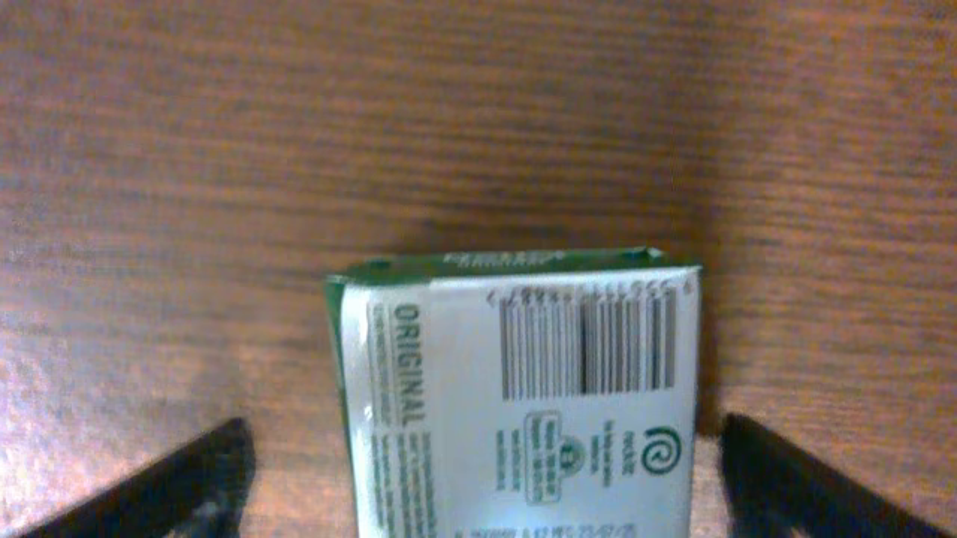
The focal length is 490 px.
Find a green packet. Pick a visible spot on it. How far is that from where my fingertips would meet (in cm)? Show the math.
Where the fingertips would meet: pixel (473, 445), depth: about 9.5 cm
Green packet: pixel (516, 353), depth: about 7.0 cm
Ahead = object depth - fingertip depth = 7.0 - 9.5 = -2.5 cm
Right of the fingertips: about 0.6 cm
Down from the fingertips: about -2.2 cm
Distance = sqrt(ahead^2 + right^2 + down^2) = sqrt((-2.5)^2 + 0.6^2 + (-2.2)^2) = 3.4 cm
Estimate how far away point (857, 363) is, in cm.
10.3
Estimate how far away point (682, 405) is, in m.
0.073
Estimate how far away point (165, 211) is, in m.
0.092
